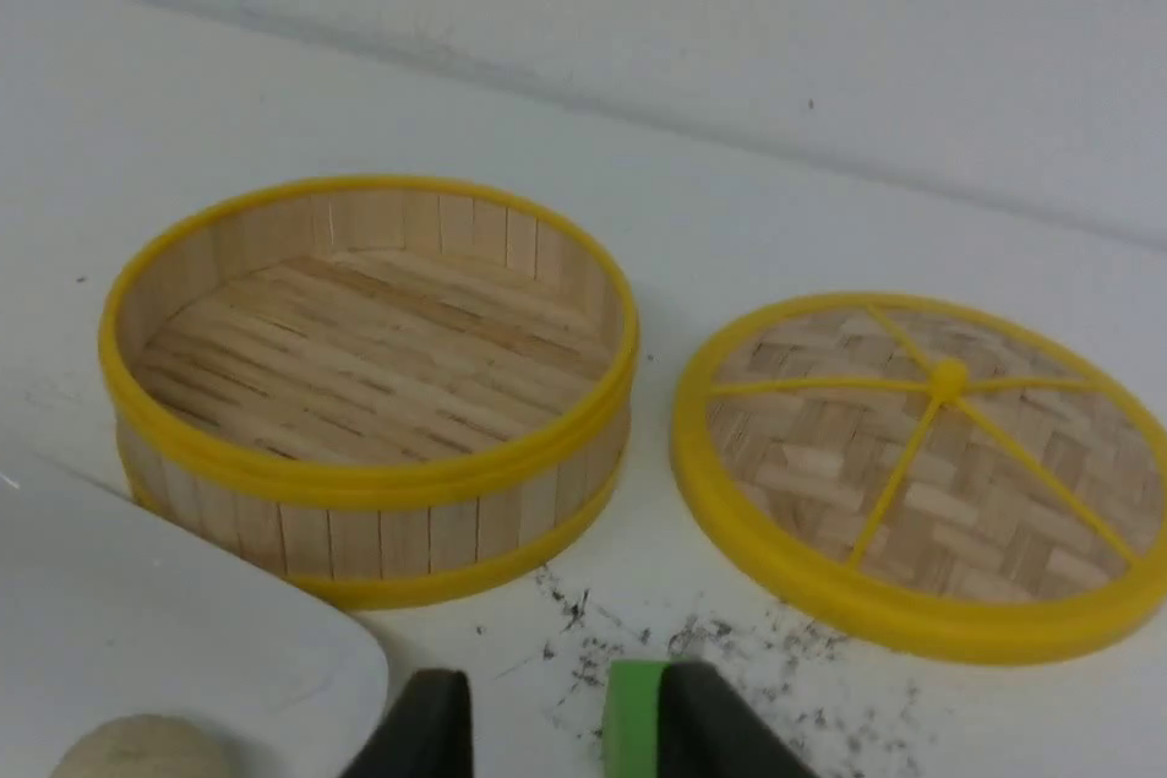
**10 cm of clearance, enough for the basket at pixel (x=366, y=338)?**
Nope

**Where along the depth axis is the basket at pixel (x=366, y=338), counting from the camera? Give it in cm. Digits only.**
50.8

